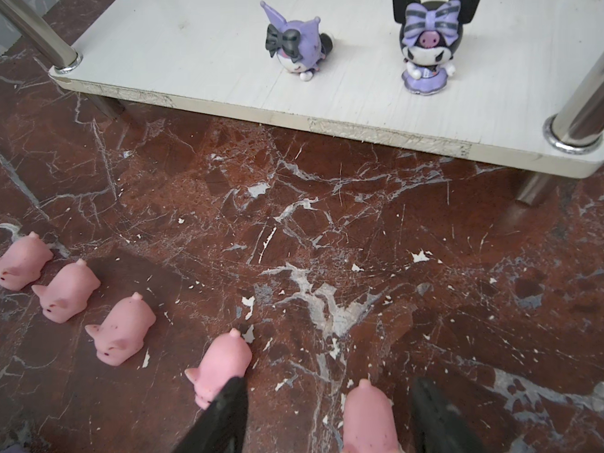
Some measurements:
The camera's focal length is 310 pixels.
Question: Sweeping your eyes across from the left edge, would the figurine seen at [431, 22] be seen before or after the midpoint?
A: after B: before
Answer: A

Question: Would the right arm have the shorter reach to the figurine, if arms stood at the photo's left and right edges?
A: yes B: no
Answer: A

